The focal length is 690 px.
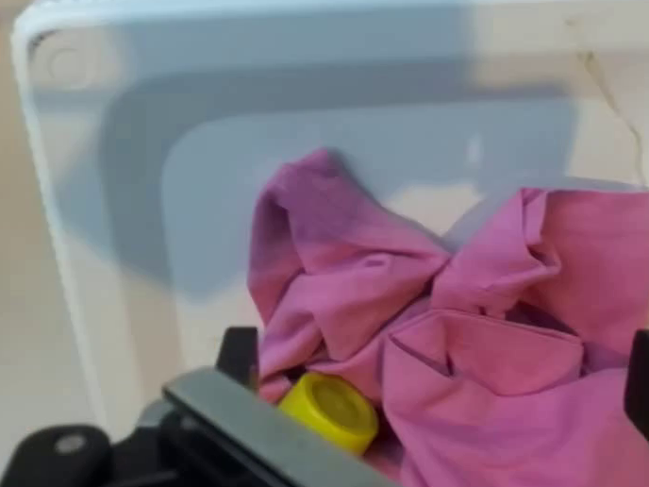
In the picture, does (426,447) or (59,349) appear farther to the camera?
(59,349)

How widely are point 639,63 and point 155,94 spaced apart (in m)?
0.171

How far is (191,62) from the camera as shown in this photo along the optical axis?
0.769ft

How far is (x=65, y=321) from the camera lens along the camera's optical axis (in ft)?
1.554

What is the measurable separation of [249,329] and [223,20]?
4.84 inches

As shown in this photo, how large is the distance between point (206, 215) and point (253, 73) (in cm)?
6.1

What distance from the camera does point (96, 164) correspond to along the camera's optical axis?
0.818ft

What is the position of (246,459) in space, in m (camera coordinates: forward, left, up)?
(0.094, 0.011, -0.030)

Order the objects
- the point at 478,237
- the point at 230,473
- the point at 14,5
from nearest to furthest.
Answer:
the point at 230,473
the point at 478,237
the point at 14,5

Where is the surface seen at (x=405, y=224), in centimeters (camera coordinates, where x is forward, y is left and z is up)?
(28.0, -3.3, 0.8)

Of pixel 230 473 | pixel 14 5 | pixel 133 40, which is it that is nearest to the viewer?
pixel 230 473

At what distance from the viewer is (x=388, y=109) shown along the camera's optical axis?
0.842 feet

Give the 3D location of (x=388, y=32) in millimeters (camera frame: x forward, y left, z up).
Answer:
(237, -22, 72)

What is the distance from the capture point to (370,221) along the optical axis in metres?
0.271

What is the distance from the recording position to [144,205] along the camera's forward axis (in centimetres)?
26.4

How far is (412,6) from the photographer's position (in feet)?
0.762

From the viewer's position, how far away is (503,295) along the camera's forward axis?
0.864ft

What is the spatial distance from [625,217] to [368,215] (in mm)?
102

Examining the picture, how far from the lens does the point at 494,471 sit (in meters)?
0.260

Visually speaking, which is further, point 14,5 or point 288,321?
point 14,5

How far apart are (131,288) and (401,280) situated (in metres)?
0.109

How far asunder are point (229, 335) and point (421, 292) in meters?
0.142

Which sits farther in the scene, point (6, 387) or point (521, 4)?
point (6, 387)
